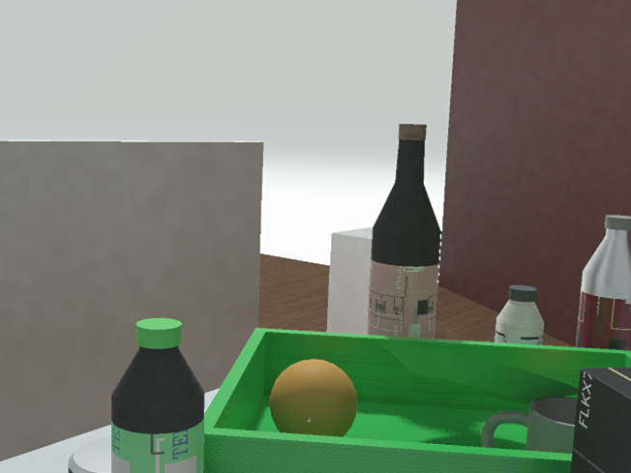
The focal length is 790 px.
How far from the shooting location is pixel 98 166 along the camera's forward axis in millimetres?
998

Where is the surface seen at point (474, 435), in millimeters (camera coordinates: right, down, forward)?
(155, 195, 775)

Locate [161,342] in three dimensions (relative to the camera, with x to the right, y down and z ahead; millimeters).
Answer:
(-101, 70, 519)

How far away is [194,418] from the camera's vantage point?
0.52m

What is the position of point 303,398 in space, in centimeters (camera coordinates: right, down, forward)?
(-1.1, 14.2, 69.4)

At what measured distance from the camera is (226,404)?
2.082 ft

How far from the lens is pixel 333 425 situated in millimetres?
698

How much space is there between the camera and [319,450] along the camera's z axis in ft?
1.85

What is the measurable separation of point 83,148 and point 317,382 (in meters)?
0.47

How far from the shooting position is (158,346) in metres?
0.52

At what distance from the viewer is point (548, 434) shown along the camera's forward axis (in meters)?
0.61

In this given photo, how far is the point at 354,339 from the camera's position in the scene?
2.774 ft

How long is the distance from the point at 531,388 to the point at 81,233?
1.950ft

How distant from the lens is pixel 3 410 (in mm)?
930

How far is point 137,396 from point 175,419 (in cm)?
2.9

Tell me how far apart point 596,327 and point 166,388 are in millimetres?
532
